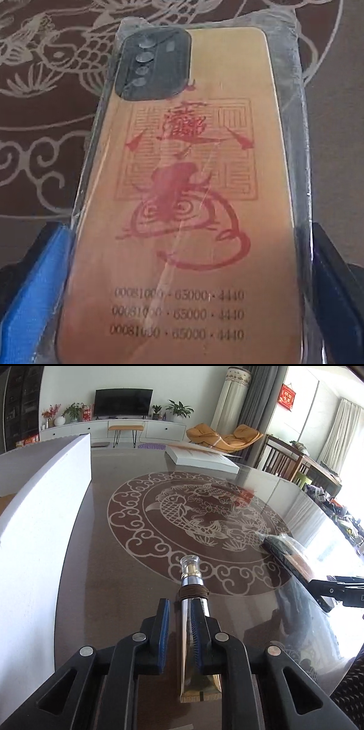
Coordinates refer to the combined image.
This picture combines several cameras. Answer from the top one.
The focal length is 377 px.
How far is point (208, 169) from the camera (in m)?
0.12
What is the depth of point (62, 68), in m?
0.21
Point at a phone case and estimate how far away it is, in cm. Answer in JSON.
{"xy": [192, 200], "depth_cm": 11.6}
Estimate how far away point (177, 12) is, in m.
0.21
